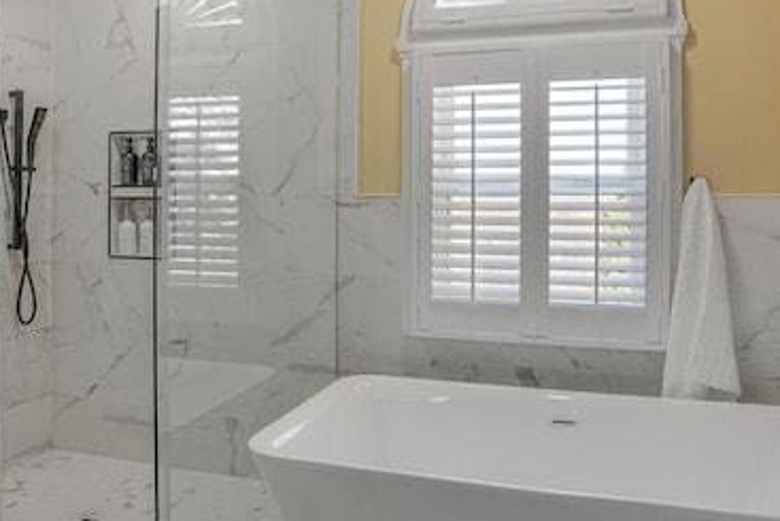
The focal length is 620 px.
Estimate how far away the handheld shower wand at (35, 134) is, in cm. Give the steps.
Edge pixels: (41, 106), (26, 170)
Physical size ~ 29.1 cm
Apparent size = sqrt((41 - 26)**2 + (170 - 106)**2) = 66 px
Depth = focal length * physical size / apparent size = 620 * 29.1 / 66 = 273.4 cm
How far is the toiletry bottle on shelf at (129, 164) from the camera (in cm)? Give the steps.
Edge pixels: (128, 136), (129, 187)
Physical size ~ 21.6 cm
Apparent size = sqrt((129 - 128)**2 + (187 - 136)**2) = 51 px
Depth = focal length * physical size / apparent size = 620 * 21.6 / 51 = 262.6 cm
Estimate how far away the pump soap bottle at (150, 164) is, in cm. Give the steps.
Edge pixels: (149, 135), (148, 187)
Physical size ~ 20.8 cm
Apparent size = sqrt((149 - 148)**2 + (187 - 135)**2) = 52 px
Depth = focal length * physical size / apparent size = 620 * 20.8 / 52 = 248.0 cm
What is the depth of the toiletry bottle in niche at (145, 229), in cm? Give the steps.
Edge pixels: (146, 201), (146, 259)
Physical size ~ 24.1 cm
Apparent size = 259 - 201 = 58 px
Depth = focal length * physical size / apparent size = 620 * 24.1 / 58 = 257.6 cm
